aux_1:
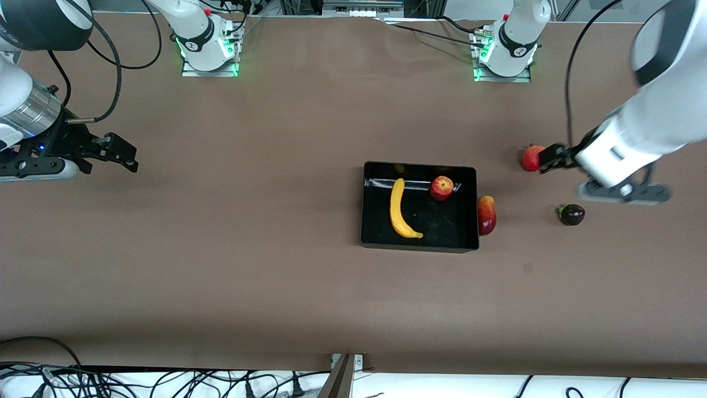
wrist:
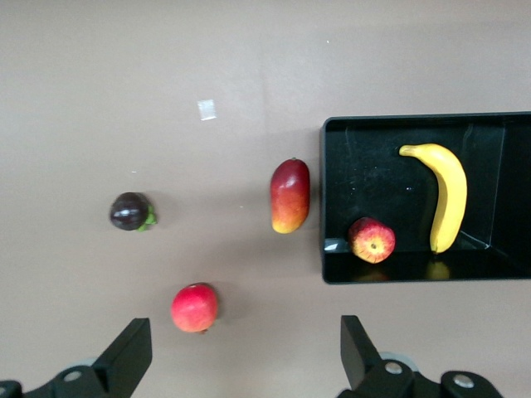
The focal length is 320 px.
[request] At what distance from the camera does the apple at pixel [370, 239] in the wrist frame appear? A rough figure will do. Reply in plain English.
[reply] The camera sees the apple at pixel [370, 239] in the wrist frame at a depth of 0.49 metres.
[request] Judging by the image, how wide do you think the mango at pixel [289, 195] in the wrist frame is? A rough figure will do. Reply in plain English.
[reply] The mango at pixel [289, 195] in the wrist frame is approximately 0.06 metres in width.
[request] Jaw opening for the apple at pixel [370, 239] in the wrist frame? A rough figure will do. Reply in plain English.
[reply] The apple at pixel [370, 239] in the wrist frame has a width of 0.08 metres.
